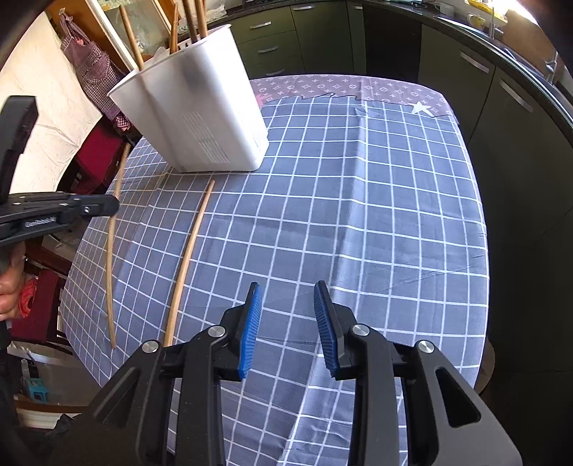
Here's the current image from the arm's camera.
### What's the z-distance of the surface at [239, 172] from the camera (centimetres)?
25 cm.

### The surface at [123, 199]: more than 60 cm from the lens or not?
No.

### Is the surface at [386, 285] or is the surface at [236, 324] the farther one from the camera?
The surface at [386, 285].

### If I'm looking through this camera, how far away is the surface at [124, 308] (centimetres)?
21 cm.

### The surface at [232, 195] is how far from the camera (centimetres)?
24 cm.

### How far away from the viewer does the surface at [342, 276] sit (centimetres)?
17 cm.

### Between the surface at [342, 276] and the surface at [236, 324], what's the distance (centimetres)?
11 cm.

